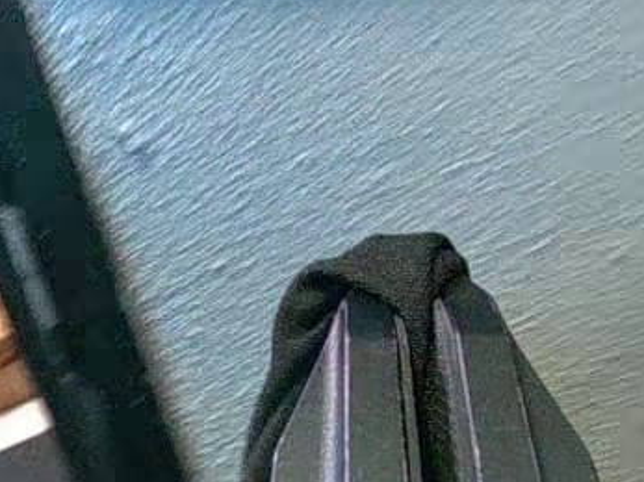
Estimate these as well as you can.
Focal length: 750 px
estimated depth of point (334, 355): 0.083 meters.
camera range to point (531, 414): 0.080 meters.
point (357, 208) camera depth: 0.252 meters.
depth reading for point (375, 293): 0.090 meters.
